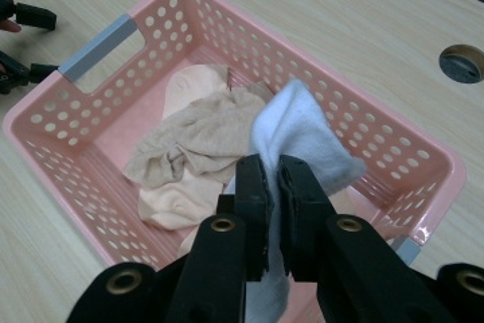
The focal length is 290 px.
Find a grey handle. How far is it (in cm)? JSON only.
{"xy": [98, 46], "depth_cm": 25.7}
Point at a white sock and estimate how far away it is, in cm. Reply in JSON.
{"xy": [300, 131], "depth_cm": 12.7}
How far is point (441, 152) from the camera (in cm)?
19.2
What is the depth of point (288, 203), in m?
0.08
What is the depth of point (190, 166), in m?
0.29
